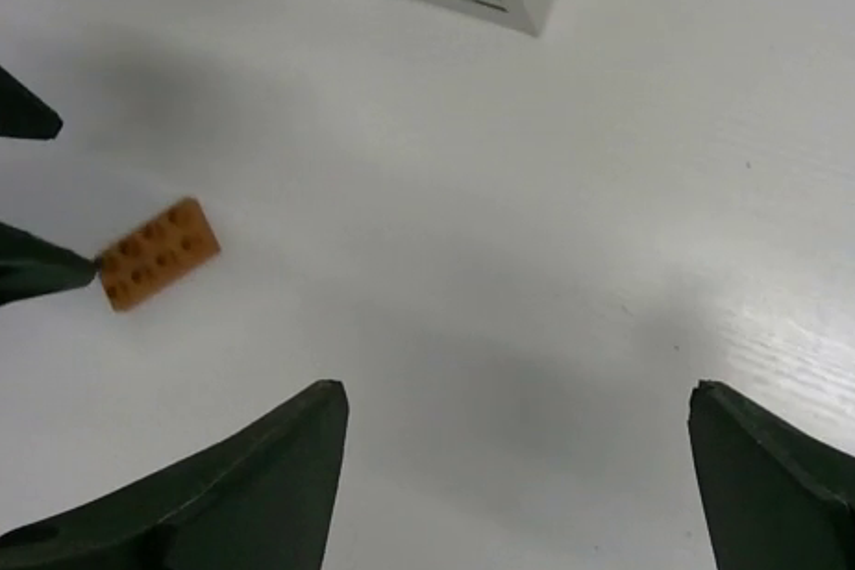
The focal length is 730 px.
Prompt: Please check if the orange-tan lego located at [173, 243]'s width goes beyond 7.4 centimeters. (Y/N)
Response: N

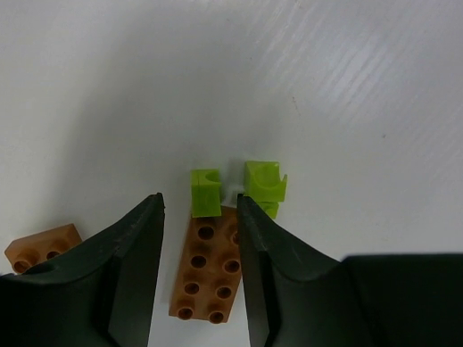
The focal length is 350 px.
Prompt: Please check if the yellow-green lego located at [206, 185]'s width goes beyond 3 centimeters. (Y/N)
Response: N

